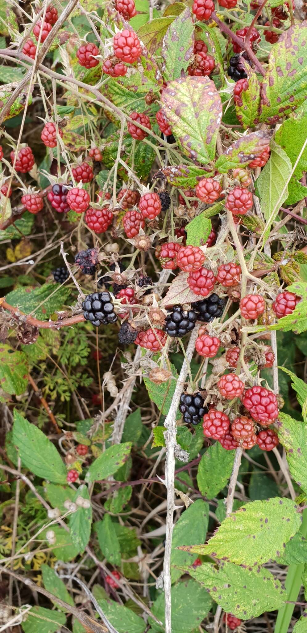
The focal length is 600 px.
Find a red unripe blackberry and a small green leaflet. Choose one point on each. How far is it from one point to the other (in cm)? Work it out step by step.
Red unripe blackberry: at (261, 404), depth: about 27.3 cm
Small green leaflet: at (253, 532), depth: about 28.9 cm
Difference across the image: about 6.4 cm
Depth difference = 28.9 - 27.3 = 1.6 cm
Straight-line distance = sqrt(difference across the image^2 + depth difference^2) = sqrt(6.4^2 + 1.6^2) = 6.6 cm
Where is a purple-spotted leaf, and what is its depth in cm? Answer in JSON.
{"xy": [193, 116], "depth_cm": 26.7}
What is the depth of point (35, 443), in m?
0.385
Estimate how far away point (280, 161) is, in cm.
28.4
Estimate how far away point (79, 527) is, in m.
0.362
